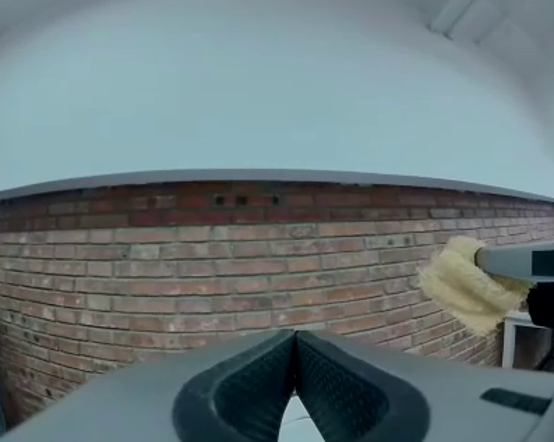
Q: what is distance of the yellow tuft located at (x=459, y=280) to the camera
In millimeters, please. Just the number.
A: 154
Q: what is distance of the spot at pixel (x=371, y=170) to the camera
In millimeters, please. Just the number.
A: 649
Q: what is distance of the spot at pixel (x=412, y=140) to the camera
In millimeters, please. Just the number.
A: 709
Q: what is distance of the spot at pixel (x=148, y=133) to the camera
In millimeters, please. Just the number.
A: 587
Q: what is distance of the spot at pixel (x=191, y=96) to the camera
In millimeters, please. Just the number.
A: 631
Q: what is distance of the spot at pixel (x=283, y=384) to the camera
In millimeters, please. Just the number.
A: 90
